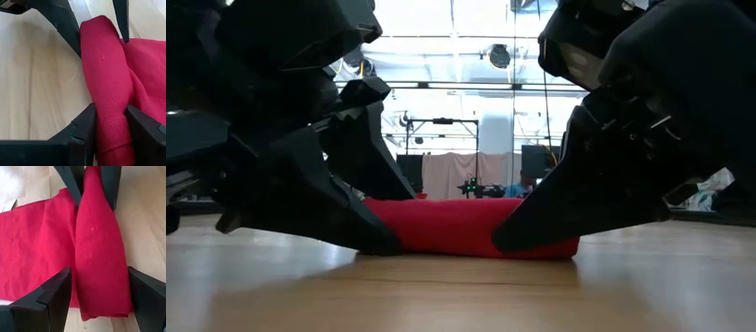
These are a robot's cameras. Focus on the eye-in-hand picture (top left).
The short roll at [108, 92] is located 17 millimetres from the end effector's fingertips.
